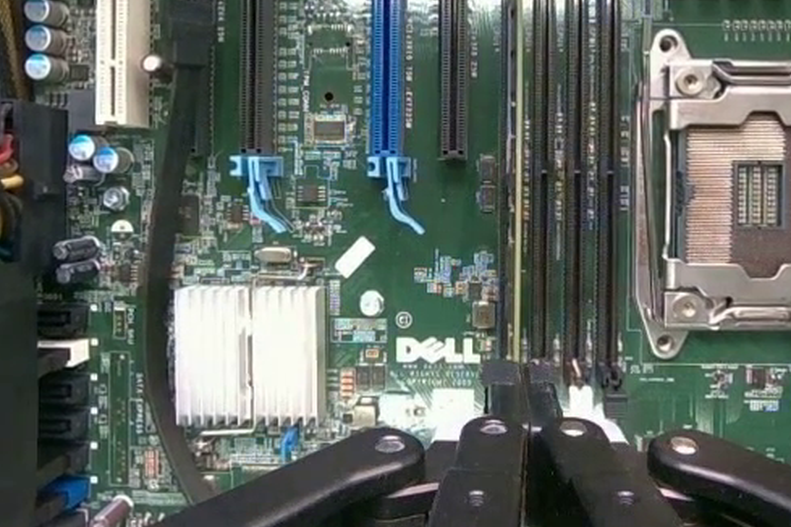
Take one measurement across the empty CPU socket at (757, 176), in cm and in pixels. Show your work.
Real size ~ 8.3 cm
Endpoints: (757, 62), (757, 328)
Size in pixels = 328 - 62 = 266 px
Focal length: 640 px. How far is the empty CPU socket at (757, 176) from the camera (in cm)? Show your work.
Distance = focal length * real size / size in pixels = 640 * 8.3 / 266 = 20.0 cm
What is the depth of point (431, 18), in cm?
20.2
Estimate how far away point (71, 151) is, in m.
0.195
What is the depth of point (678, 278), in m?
0.197
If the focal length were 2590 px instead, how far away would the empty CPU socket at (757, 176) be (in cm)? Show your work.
Distance = focal length * real size / size in pixels = 2590 * 8.3 / 266 = 80.8 cm
